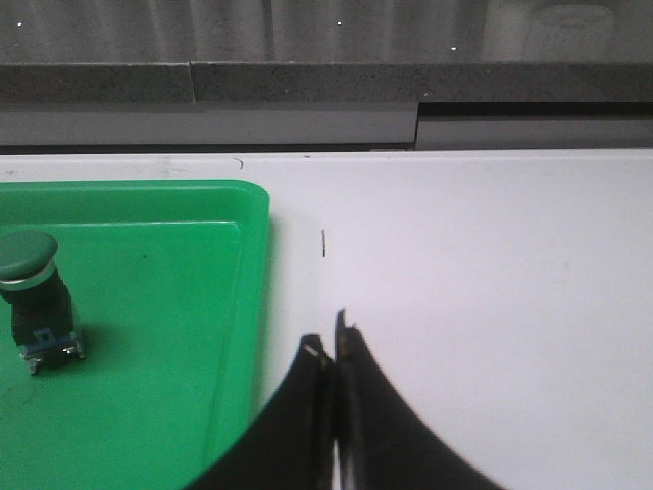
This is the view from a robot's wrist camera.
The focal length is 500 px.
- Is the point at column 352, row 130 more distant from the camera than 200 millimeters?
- Yes
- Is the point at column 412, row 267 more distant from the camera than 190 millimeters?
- Yes
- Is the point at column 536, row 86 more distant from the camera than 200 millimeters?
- Yes
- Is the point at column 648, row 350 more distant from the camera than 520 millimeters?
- No
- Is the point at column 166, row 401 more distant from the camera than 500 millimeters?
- No
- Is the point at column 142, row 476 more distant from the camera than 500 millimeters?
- No
